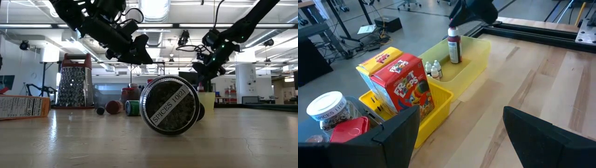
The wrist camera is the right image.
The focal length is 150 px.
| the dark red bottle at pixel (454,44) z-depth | 39 centimeters. |
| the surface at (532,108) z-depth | 29 centimeters. |
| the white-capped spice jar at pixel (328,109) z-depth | 20 centimeters. |
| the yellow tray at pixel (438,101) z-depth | 30 centimeters. |
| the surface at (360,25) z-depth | 329 centimeters. |
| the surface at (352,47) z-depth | 260 centimeters. |
